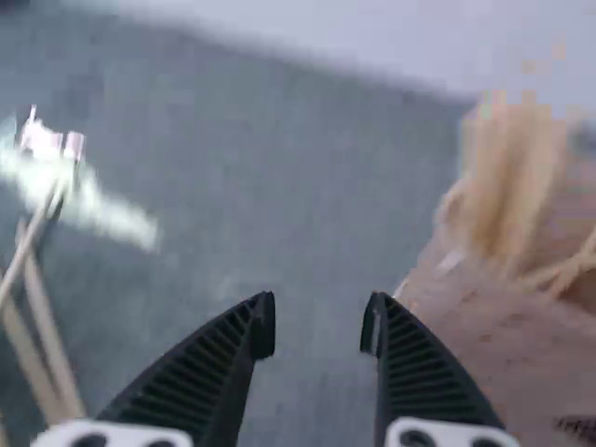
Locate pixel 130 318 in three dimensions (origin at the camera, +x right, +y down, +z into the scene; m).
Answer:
(-0.116, 0.062, 0.279)

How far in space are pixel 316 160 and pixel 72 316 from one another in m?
0.207

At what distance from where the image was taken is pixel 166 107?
0.368m

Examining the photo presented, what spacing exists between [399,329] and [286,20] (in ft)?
1.302

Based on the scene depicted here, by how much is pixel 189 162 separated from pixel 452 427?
30.3 centimetres

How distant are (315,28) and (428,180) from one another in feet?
0.675

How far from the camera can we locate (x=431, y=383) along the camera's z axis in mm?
87

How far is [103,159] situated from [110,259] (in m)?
0.090

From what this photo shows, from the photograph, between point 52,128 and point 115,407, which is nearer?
point 115,407

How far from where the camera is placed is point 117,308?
0.923 feet

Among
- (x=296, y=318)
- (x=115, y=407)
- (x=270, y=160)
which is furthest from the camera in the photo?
(x=270, y=160)

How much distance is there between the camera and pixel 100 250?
30.0cm

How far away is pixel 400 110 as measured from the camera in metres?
0.373

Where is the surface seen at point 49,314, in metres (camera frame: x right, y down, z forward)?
(-0.169, 0.060, 0.278)

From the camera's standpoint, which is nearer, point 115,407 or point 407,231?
point 115,407

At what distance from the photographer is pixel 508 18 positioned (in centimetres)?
35.8

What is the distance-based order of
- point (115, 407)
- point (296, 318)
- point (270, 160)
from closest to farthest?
point (115, 407), point (296, 318), point (270, 160)

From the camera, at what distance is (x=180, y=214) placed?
0.315 metres

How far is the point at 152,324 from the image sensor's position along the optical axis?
27.7cm

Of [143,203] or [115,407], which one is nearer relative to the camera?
[115,407]

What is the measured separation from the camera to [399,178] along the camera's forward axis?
1.101ft

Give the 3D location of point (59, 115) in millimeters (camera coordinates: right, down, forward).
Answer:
(-211, -93, 360)

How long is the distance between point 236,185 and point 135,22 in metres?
0.232
